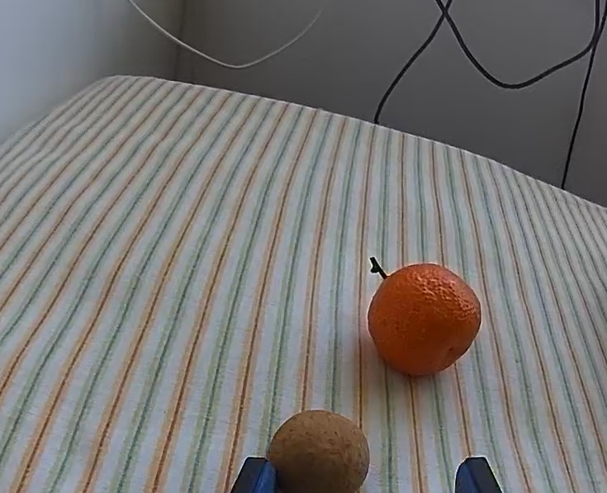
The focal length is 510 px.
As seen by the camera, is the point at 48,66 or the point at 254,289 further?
the point at 48,66

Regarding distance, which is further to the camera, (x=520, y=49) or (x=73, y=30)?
(x=520, y=49)

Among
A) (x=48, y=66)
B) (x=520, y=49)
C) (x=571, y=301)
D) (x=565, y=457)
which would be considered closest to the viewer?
(x=565, y=457)

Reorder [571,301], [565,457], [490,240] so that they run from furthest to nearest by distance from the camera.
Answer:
[490,240], [571,301], [565,457]

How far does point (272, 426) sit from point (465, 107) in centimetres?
41.5

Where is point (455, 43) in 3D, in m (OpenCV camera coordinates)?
(0.133, -0.194, 0.432)

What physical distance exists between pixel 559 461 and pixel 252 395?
4.06 inches

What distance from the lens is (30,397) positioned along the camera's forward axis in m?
0.128

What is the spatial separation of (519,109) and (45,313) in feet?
1.483

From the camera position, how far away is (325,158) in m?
0.263

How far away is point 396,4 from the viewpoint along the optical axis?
420 mm

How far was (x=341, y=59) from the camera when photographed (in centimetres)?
45.8

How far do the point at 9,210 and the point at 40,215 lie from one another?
18 mm

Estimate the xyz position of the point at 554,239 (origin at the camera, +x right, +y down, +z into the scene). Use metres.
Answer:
(0.133, -0.007, 0.249)

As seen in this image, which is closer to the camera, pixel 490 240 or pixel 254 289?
pixel 254 289

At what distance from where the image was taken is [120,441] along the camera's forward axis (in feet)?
0.405

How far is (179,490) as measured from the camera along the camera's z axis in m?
0.115

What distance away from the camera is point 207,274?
0.181 m

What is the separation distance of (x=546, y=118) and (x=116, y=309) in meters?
0.448

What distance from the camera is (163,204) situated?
0.688 ft

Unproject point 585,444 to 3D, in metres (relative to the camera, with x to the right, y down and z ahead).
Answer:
(0.098, 0.067, 0.147)

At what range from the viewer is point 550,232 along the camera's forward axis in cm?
25.3

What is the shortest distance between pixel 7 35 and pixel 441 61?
36.5 cm
